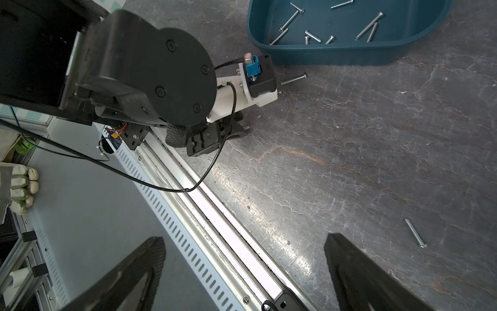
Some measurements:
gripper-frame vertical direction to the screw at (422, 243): Down
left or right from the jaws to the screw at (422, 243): Right
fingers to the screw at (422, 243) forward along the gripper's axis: 8 centimeters
